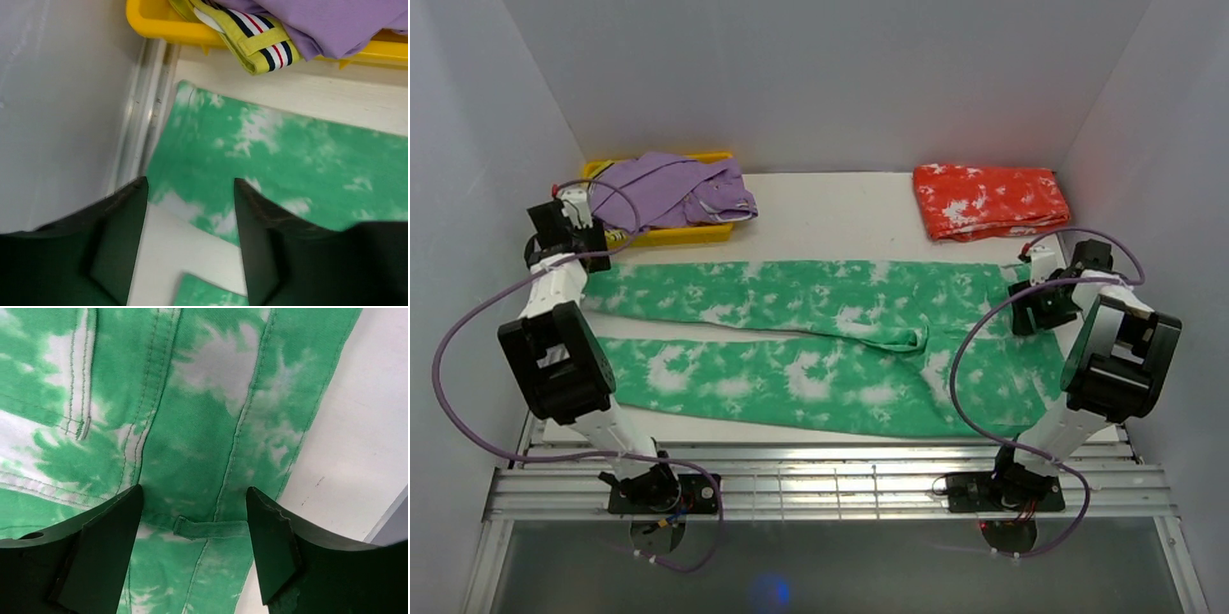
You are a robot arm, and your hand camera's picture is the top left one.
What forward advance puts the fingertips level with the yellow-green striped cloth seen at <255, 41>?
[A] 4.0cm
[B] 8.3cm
B

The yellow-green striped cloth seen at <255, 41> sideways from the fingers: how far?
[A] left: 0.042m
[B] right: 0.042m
B

